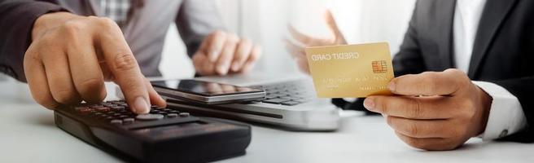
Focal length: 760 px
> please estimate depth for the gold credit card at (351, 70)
76.5 centimeters.
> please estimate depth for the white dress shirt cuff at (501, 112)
83.3 centimeters.
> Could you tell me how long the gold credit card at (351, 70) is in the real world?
8.4 centimeters.
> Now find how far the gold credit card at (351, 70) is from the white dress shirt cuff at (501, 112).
19.1 centimeters.
